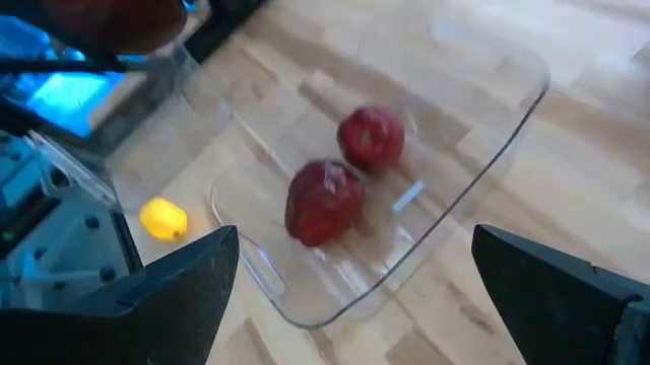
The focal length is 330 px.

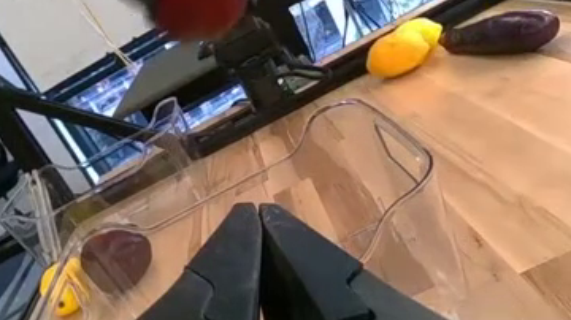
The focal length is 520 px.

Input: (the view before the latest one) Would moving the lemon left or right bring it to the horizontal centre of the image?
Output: Right.
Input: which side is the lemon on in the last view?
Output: Right.
